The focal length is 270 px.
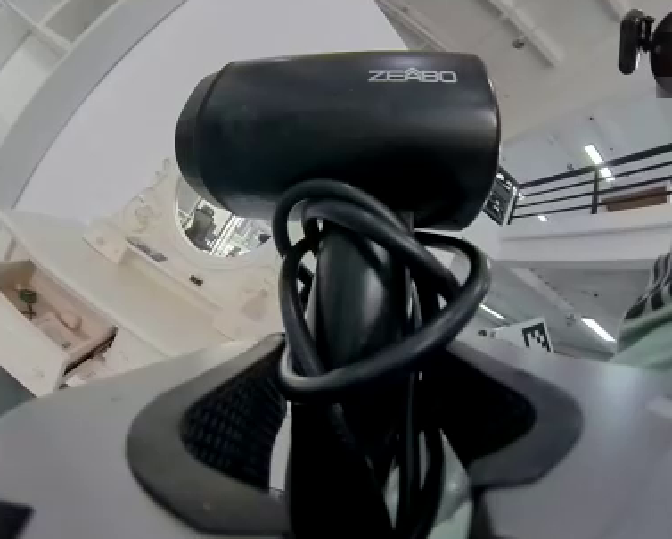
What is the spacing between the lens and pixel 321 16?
3.318 ft

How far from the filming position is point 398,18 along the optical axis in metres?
3.539

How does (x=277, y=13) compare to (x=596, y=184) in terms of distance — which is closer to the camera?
(x=277, y=13)

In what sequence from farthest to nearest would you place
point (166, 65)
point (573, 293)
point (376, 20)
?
point (573, 293) > point (376, 20) > point (166, 65)

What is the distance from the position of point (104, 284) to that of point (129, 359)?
0.234 m

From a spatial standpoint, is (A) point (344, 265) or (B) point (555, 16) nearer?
(A) point (344, 265)

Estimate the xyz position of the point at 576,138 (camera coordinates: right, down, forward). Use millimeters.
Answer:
(4449, -2156, 3471)

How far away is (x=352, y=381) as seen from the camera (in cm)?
8.9

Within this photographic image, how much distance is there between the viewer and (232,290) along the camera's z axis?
101.4 cm

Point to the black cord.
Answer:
[382, 284]

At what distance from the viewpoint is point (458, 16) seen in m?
3.031

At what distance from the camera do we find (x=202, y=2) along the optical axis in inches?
33.53

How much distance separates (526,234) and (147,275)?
3.570 meters

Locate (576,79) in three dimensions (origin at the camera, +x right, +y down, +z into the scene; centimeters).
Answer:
(383.4, -275.1, 260.2)

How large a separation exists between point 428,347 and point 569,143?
603.4 centimetres

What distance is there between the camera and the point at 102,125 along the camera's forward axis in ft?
2.728

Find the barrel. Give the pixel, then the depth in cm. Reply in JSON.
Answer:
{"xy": [337, 138], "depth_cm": 9.4}

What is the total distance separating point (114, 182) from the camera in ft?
2.868

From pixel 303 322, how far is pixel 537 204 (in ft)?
13.344
